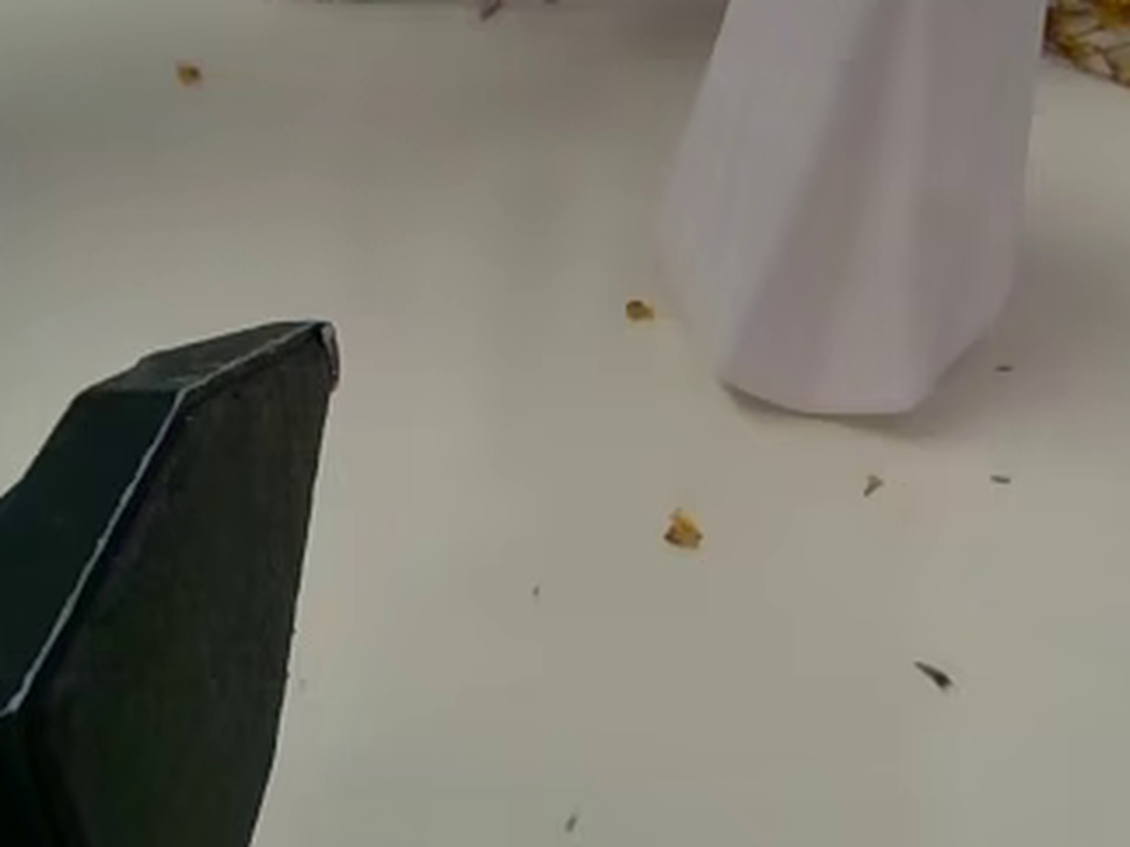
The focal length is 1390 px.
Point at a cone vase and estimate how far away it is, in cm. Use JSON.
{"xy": [872, 61], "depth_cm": 24.7}
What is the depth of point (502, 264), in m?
0.332
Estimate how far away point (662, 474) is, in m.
0.296
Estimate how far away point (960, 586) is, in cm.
28.4
